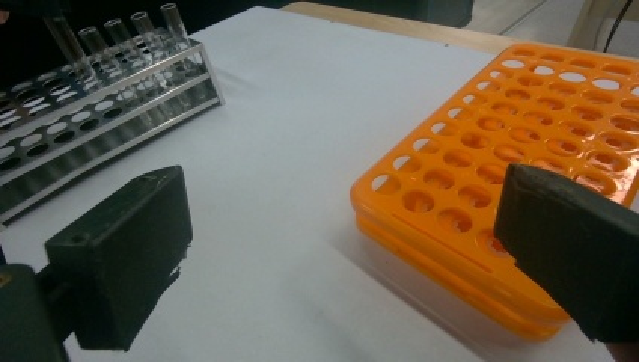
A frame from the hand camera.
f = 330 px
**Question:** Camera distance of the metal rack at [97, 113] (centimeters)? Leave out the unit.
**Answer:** 32.2

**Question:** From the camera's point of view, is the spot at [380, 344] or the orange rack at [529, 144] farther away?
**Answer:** orange rack at [529, 144]

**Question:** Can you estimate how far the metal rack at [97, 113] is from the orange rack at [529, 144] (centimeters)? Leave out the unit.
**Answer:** 37.5

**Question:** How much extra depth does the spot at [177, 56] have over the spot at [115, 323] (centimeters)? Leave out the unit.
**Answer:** 26.8

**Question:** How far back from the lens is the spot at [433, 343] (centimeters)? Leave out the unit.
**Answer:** 17.7

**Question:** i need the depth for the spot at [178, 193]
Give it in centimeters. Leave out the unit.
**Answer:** 8.2

